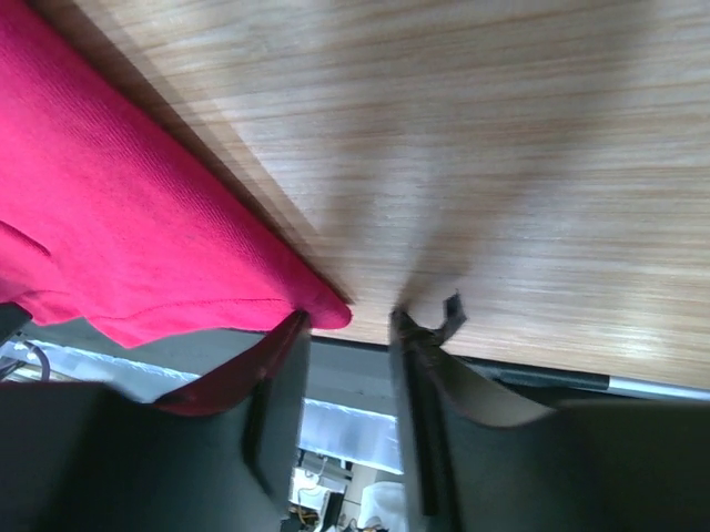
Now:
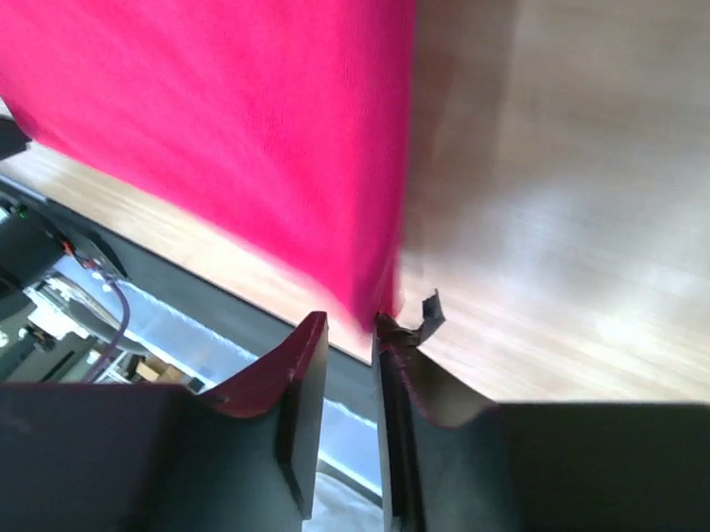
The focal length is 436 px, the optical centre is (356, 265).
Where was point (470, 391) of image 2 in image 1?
on the gripper
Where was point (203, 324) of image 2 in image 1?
[112, 354]
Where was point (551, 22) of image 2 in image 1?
out of view
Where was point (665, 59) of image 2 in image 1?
out of view
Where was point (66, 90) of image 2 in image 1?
out of view
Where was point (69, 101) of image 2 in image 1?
out of view
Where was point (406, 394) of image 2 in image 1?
on the gripper
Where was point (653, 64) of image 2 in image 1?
out of view
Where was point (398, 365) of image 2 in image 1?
on the gripper
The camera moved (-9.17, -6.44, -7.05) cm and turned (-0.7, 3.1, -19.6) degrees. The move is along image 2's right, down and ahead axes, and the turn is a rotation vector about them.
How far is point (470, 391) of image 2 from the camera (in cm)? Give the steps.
In image 1: it moves with the camera, so can't triangulate
Depth by eye ~ 8.0 cm
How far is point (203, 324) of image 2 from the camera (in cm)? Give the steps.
In image 1: (112, 354)
Lens distortion: small
Without the rotation = (112, 354) rotated by (0.7, -3.1, 19.6) degrees = (65, 258)
Parallax in x = 65 - 203 = -138 px
Pixels from centre = 65 - 356 = -291 px
Depth = (focal length * move right - pixels from centre * move ahead) / parallax = (436 * (-9.17) - (-291) * (-7.05)) / (-138) = (-3998.12 - 2051.55) / (-138) = -6049.67 / (-138) = 43.8 cm
